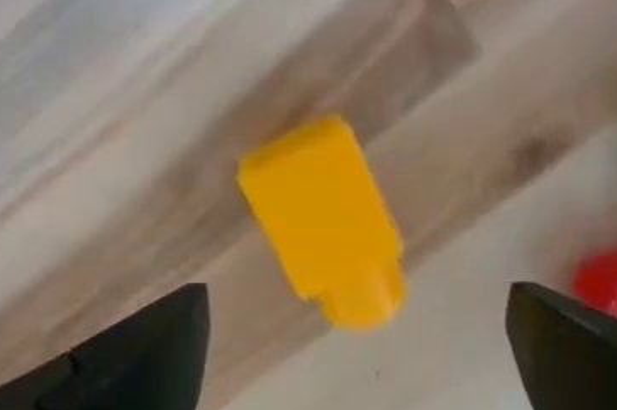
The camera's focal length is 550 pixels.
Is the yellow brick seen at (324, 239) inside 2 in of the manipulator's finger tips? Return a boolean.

True

